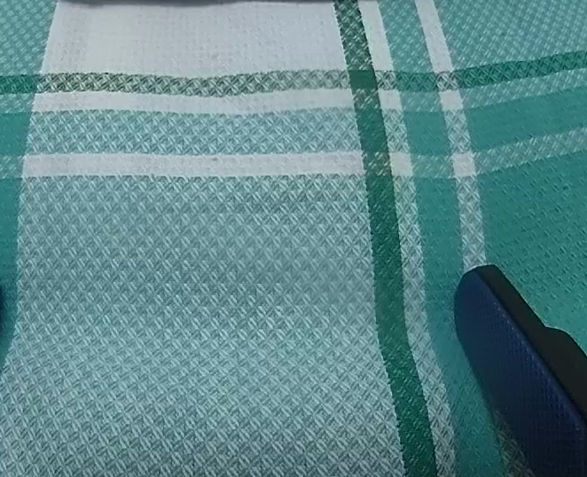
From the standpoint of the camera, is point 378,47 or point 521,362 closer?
point 521,362

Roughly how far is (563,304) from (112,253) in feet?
0.29

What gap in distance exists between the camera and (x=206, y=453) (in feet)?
0.27

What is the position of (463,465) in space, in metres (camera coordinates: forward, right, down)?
(0.086, 0.030, 0.040)

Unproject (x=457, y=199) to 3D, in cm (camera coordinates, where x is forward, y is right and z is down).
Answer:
(11.2, 3.5, -0.7)

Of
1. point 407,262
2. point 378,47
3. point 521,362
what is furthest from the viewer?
point 378,47

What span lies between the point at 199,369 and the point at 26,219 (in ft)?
0.14

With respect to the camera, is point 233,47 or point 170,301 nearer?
point 170,301

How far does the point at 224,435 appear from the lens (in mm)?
86

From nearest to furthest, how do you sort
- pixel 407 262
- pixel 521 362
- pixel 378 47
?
pixel 521 362 < pixel 407 262 < pixel 378 47

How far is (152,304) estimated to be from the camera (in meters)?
0.10

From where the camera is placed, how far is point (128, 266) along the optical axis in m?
0.10

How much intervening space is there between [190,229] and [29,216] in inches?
1.24

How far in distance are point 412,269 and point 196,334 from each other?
1.66 inches

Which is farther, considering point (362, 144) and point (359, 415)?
point (362, 144)

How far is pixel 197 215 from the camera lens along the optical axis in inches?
4.05

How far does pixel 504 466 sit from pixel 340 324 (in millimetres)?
41

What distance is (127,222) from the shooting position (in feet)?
0.33

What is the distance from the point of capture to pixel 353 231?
0.11 meters

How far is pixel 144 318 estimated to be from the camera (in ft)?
0.31

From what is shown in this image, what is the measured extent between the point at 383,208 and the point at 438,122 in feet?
0.09

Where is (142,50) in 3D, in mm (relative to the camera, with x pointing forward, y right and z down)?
(118, -35, -43)

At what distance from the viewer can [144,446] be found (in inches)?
3.27
